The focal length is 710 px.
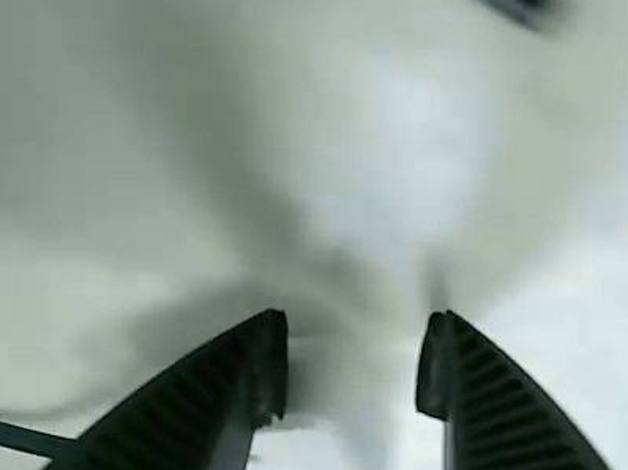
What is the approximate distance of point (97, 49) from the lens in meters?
0.10

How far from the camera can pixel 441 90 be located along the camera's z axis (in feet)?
0.33

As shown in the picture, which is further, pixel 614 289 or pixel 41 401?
pixel 41 401

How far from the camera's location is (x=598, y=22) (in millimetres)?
91

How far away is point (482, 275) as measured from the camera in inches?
4.74

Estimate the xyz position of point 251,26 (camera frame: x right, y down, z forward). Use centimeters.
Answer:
(-0.9, -2.9, 9.9)

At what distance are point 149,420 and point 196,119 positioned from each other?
4.5 cm

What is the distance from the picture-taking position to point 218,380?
11.2cm

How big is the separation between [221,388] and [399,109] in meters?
0.05

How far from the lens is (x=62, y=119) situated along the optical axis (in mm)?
115

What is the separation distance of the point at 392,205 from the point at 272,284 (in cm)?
2.9

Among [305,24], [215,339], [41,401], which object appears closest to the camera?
[305,24]

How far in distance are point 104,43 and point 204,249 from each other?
3.9 cm

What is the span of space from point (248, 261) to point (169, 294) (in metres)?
0.02

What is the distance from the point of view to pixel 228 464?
0.11m

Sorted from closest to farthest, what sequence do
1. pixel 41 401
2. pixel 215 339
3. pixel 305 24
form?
1. pixel 305 24
2. pixel 215 339
3. pixel 41 401

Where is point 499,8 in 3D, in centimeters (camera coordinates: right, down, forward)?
(2.4, -2.9, 9.2)

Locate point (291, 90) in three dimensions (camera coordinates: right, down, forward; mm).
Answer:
(-3, -21, 104)

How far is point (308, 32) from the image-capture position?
9.8 centimetres

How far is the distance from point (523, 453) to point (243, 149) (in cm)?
6.0

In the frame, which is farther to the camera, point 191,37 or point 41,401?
point 41,401

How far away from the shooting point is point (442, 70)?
98mm
